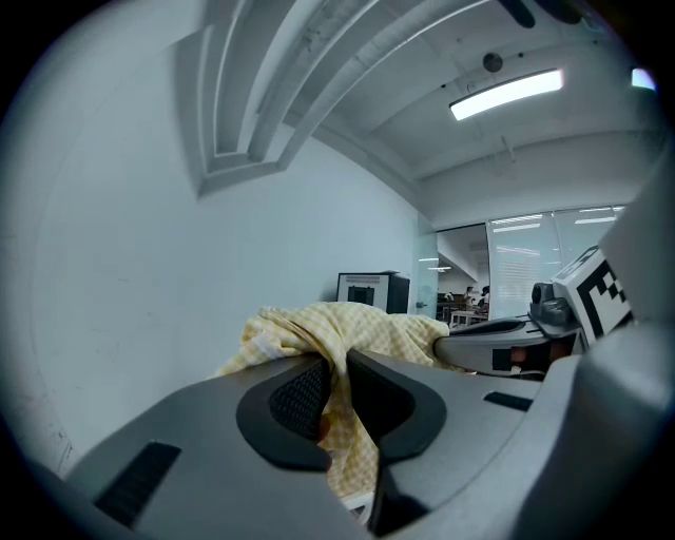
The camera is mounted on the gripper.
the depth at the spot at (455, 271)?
Depth: 4.620 m.
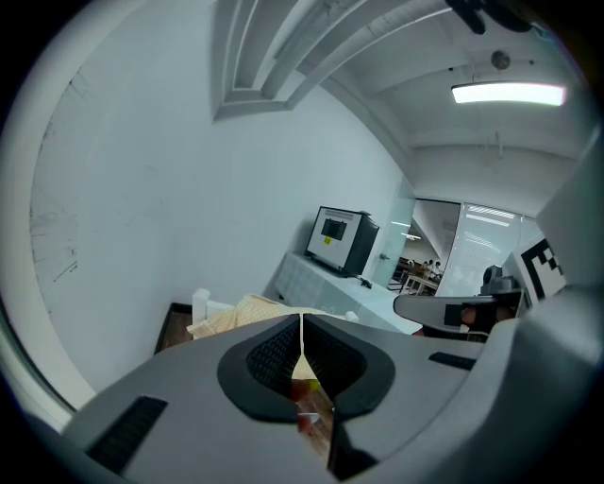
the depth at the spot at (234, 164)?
Depth: 0.948 m.
